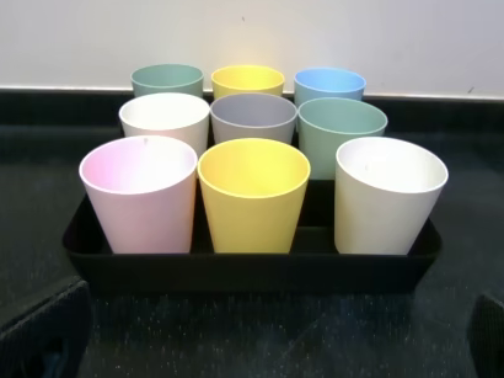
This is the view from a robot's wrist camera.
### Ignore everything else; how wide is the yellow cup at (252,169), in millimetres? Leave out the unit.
63

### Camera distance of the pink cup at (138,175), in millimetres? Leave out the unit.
288

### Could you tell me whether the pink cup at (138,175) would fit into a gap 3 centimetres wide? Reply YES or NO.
NO

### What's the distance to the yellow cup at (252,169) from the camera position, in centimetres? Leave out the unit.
29.7

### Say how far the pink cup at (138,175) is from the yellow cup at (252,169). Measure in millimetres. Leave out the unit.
83

